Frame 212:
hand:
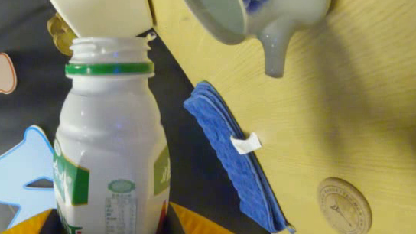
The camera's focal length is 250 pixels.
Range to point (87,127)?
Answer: Roughly 8.5cm.
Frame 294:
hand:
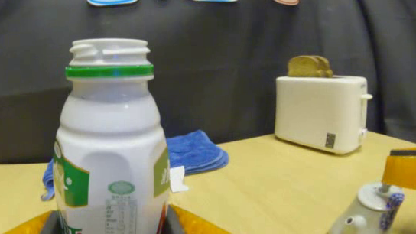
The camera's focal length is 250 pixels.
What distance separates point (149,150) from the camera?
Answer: Looks like 9.5cm.
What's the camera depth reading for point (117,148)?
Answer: I'd say 8.6cm.
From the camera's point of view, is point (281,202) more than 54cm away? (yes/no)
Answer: no
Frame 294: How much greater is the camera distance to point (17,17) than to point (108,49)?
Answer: Around 25.3cm, I think.
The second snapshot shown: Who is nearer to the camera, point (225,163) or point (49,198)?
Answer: Closer: point (49,198)
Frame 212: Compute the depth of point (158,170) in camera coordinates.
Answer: Approximately 10.2cm.
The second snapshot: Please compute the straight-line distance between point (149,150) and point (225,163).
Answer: The distance is about 38.7cm.
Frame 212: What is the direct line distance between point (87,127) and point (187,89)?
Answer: Just about 47.7cm.
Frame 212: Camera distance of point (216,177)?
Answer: Point (216,177) sits about 56.2cm away.
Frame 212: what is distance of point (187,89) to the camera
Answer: That's 55.6cm.
